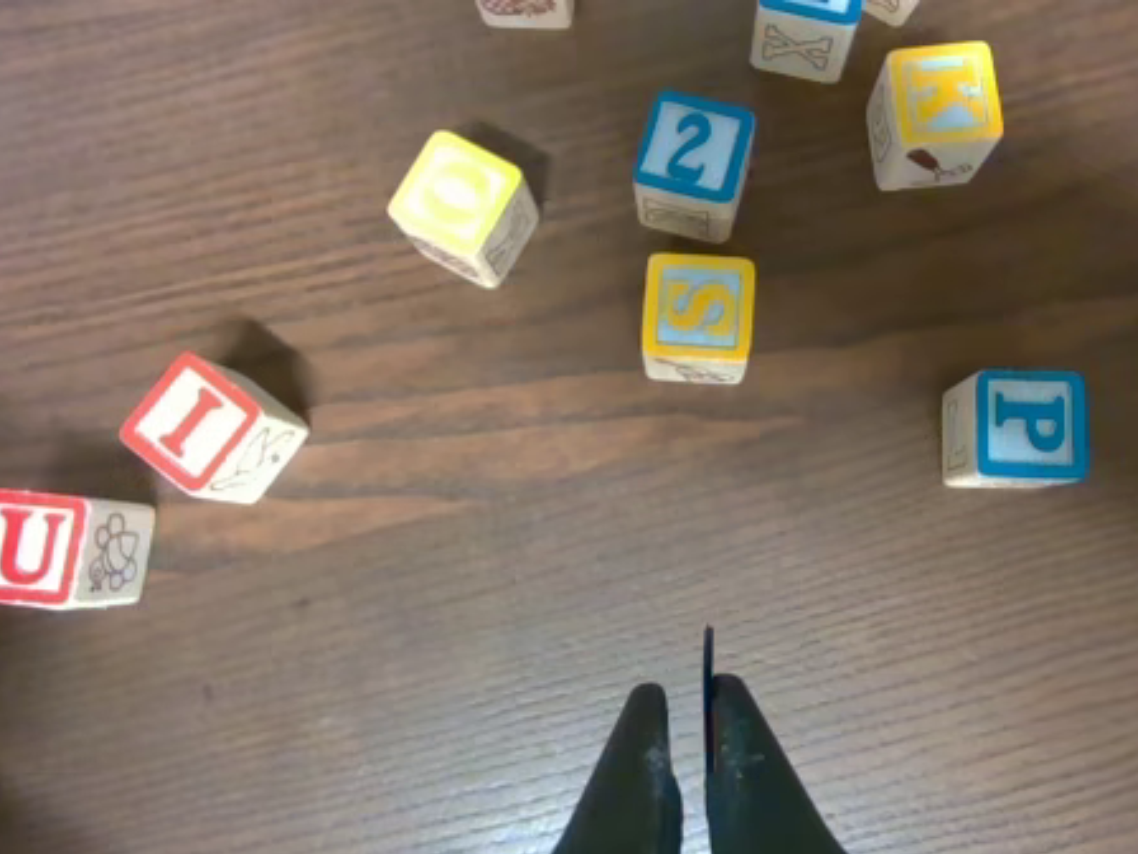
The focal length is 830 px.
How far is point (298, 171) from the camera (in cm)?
26.8
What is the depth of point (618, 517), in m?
0.251
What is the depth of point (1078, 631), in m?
0.245
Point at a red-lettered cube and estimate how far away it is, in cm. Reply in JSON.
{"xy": [212, 430], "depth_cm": 22.3}
